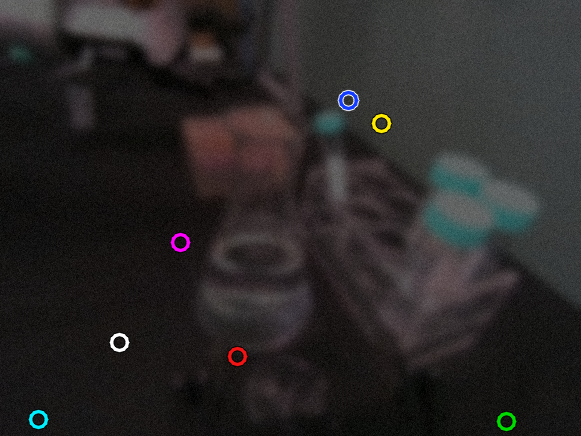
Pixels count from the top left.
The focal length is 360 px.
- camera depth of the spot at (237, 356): 9.4 inches
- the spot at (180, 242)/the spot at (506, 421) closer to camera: The spot at (506, 421)
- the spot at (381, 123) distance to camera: 40.4 inches
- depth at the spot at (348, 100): 45.0 inches
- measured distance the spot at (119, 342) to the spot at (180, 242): 4.1 inches
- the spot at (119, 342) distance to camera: 9.4 inches
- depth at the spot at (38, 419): 7.8 inches
